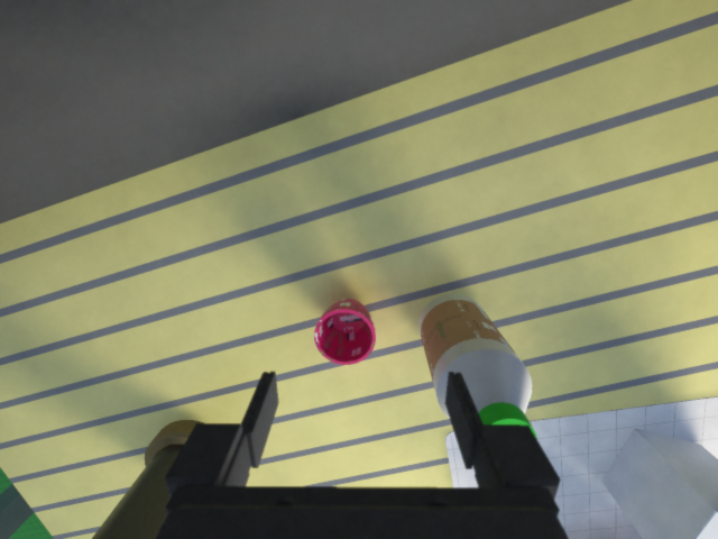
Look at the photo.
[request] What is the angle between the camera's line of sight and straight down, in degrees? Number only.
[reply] 17
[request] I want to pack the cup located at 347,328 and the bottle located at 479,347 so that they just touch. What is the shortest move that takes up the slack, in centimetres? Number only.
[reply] 4.1
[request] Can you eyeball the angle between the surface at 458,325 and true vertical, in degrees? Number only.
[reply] 0
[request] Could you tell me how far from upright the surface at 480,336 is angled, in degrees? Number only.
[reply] 0
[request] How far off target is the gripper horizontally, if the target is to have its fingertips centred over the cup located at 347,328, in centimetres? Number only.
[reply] 5.8
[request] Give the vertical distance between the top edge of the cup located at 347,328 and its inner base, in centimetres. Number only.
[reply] 3.9
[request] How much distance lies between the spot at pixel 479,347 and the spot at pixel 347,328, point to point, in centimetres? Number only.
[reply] 13.4
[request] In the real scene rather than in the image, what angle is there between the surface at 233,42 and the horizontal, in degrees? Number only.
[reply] 90
